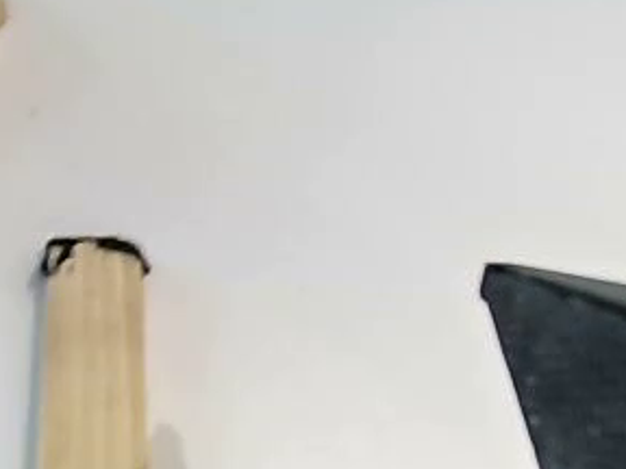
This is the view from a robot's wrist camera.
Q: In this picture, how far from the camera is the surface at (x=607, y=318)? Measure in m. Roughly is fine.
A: 0.08
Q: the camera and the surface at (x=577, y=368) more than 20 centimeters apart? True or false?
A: false
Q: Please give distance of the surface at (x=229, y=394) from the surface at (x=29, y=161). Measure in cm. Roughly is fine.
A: 9
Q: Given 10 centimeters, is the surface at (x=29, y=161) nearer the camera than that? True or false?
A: false
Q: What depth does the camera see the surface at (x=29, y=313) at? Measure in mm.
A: 155
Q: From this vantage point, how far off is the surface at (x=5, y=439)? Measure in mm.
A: 137
